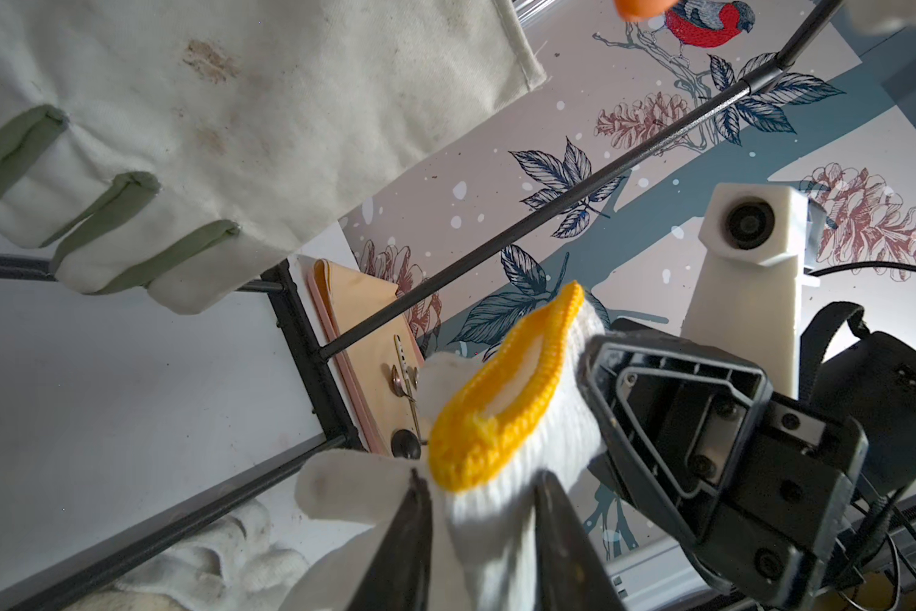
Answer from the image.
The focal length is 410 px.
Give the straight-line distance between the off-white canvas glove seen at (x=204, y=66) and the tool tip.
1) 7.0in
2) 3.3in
1)
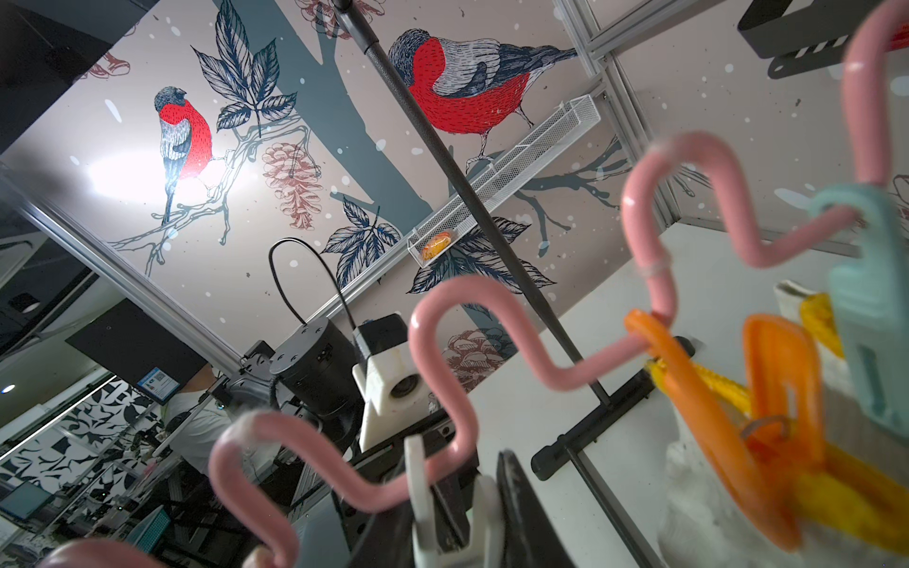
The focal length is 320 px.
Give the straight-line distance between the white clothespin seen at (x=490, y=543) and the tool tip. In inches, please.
0.9in
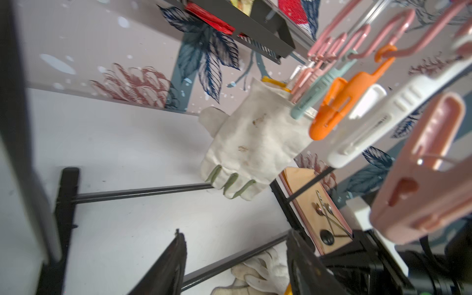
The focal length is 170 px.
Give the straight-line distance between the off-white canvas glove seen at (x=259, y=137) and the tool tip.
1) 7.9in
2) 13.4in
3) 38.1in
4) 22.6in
1)
